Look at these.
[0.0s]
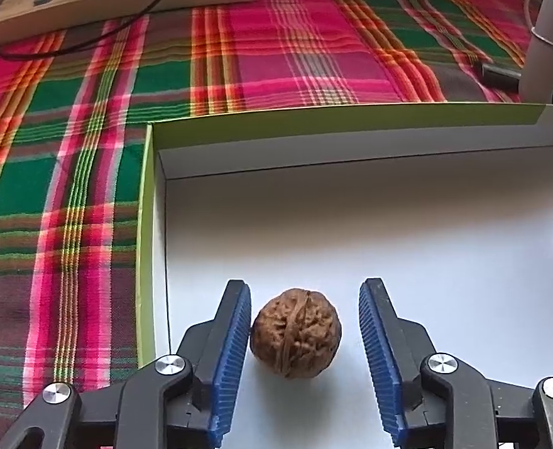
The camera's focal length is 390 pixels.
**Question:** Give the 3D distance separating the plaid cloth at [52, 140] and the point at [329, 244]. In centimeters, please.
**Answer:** 16.0 cm

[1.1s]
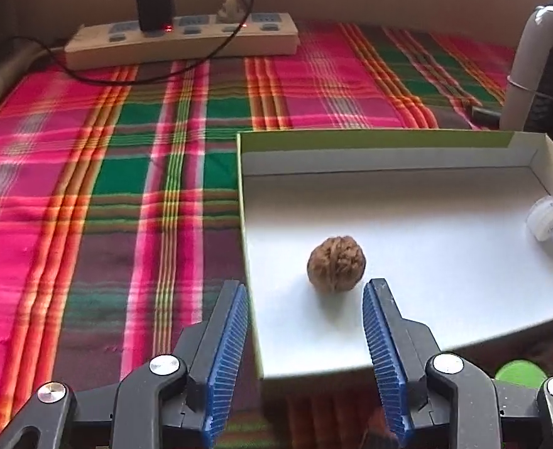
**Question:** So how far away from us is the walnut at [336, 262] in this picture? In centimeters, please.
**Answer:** 18.0 cm

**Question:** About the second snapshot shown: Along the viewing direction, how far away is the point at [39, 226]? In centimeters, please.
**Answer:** 21.4 cm

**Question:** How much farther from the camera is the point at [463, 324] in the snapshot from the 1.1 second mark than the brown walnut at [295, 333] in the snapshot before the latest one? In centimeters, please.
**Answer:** 6.9 cm

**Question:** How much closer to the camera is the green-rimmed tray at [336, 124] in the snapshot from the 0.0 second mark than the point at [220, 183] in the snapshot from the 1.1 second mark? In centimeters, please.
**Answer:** 8.3 cm

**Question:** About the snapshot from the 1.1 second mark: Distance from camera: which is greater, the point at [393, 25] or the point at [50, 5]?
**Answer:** the point at [393, 25]

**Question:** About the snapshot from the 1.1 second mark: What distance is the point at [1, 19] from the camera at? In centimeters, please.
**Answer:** 35.7 cm

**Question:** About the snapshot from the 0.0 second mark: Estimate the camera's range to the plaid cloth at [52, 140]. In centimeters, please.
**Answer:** 18.8 cm

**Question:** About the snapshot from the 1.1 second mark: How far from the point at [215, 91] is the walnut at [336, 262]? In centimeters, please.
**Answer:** 21.7 cm

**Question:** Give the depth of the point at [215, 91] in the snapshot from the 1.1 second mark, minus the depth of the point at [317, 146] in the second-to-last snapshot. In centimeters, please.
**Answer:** 15.7 cm

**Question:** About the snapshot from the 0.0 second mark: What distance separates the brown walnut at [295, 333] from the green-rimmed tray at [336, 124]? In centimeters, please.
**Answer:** 9.2 cm

